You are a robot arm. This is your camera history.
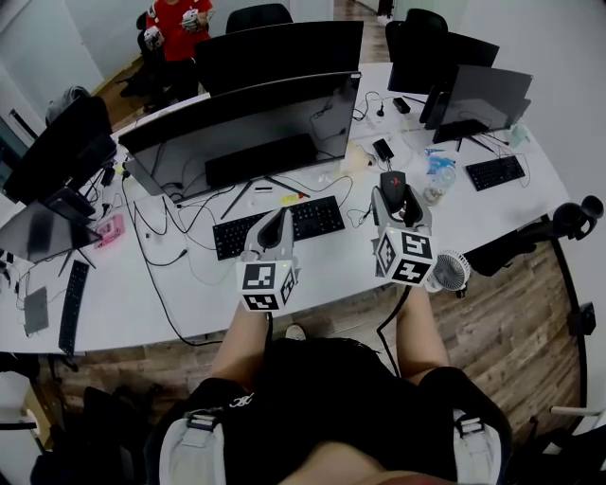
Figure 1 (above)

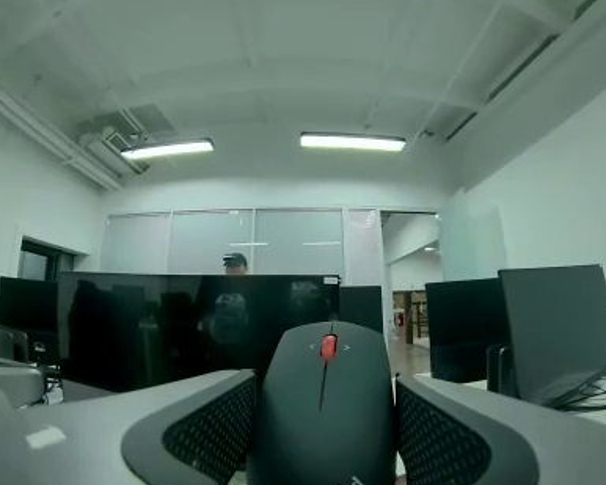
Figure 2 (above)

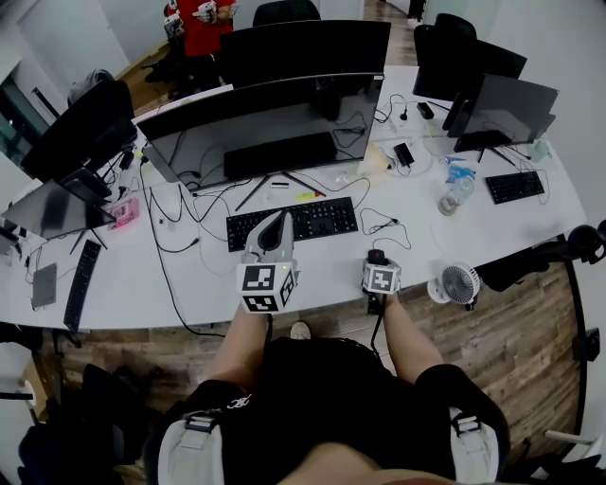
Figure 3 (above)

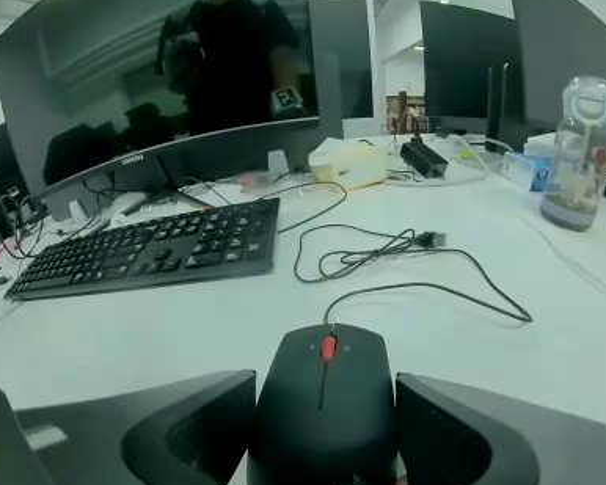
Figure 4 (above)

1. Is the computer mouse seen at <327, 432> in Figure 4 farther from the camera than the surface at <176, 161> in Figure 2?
No.
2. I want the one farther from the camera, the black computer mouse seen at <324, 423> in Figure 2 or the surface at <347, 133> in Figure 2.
The surface at <347, 133> in Figure 2.
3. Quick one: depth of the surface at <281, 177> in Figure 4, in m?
Approx. 0.49 m.
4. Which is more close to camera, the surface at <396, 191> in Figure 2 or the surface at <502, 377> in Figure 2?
The surface at <502, 377> in Figure 2.
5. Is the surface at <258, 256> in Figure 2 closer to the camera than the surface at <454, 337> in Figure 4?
No.
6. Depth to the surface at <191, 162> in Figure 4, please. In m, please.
Approx. 0.49 m.
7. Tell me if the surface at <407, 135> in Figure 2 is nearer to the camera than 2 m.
No.
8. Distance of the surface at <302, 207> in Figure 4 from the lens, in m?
Approx. 0.33 m.
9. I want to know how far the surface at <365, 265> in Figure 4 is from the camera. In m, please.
Approx. 0.19 m.
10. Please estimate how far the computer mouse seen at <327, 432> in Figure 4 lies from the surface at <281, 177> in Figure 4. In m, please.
Approx. 0.47 m.
